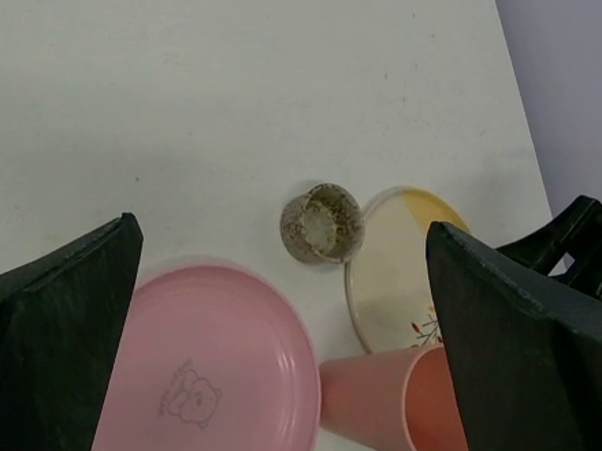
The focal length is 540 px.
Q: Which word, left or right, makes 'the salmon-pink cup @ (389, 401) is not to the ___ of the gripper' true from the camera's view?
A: Left
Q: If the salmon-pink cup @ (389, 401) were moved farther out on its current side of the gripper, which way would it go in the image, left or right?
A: Right
